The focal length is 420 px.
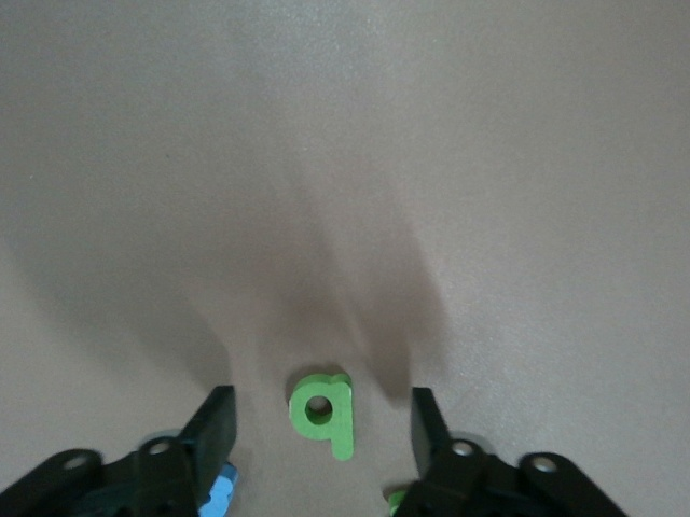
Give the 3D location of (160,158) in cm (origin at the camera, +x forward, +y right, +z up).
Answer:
(15.0, -6.8, 3.8)

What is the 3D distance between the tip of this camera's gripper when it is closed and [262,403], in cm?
2.5

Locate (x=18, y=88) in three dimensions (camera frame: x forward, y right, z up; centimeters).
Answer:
(14.7, -11.6, 6.2)

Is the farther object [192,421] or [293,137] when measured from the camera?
[293,137]

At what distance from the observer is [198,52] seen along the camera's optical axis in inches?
5.69

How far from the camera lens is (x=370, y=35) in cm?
14.3

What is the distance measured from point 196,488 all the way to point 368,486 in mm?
79

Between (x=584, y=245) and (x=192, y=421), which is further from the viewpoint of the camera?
(x=584, y=245)

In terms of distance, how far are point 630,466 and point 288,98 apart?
0.644 feet

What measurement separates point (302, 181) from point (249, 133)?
25mm

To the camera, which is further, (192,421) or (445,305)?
(445,305)

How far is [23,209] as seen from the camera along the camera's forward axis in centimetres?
15.3

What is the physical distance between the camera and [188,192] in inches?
5.99

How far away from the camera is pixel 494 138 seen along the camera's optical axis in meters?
0.15

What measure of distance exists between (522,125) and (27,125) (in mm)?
177

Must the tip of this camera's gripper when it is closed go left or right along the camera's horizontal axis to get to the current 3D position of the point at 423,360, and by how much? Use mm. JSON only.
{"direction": "right", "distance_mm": 39}

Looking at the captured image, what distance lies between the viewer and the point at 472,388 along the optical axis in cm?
16.3

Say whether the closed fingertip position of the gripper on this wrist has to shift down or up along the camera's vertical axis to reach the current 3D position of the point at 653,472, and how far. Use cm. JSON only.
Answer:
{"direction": "down", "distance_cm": 2.2}

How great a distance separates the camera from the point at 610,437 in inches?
6.52

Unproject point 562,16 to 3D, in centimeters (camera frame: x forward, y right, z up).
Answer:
(14.2, 7.3, 8.5)

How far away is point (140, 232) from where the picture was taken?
0.506ft

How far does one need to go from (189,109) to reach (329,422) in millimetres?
125

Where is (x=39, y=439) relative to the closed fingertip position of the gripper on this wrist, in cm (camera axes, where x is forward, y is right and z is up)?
(0.2, -11.4, -0.9)

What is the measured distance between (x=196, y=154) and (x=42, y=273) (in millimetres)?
75

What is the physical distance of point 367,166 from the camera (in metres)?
0.15
